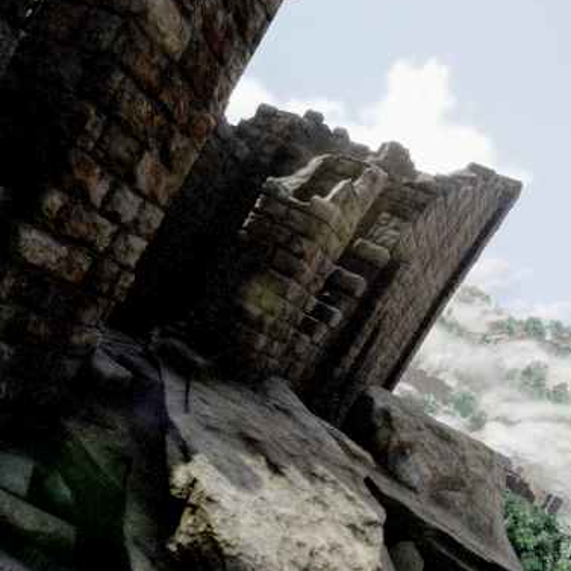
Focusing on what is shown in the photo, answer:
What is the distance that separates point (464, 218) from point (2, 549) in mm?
17509

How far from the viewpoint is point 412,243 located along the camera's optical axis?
46.3 ft

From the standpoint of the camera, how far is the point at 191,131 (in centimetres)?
456

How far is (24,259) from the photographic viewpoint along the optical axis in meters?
3.55

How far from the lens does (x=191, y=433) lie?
497cm

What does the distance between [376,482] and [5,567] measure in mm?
8963

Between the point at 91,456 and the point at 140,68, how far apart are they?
3.46 meters

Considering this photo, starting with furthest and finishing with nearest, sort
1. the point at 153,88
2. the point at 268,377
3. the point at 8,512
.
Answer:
the point at 268,377
the point at 153,88
the point at 8,512

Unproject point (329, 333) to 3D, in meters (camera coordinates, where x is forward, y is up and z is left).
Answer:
(11.77, -1.21, -0.99)

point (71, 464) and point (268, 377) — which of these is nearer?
point (71, 464)

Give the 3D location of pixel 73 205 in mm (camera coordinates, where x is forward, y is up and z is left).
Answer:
(3773, 633, 1700)

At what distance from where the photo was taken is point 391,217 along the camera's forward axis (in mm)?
13054

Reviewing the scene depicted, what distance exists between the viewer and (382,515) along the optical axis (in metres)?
5.99

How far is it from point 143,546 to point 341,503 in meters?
2.92

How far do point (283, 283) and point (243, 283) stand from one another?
73 cm

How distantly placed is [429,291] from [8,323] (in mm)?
17782

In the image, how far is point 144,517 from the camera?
12.6 ft

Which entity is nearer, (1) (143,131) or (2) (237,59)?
(1) (143,131)

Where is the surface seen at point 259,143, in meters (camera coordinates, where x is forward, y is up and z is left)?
(15.25, 4.19, 0.88)

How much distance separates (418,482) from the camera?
1206 cm

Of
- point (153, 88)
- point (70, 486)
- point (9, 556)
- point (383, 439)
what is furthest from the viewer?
point (383, 439)

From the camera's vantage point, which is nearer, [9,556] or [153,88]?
[9,556]

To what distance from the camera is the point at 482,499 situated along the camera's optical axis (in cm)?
1425
